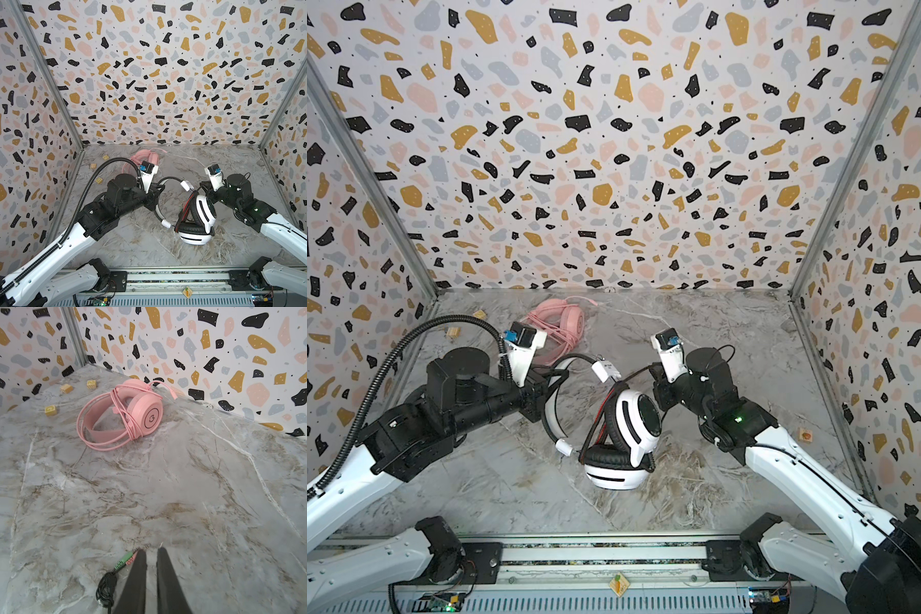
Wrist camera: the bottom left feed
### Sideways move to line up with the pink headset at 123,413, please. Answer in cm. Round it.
7 cm left to line up with the pink headset at 123,413.

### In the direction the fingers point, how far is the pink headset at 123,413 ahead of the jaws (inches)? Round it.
Looks like 14 in.

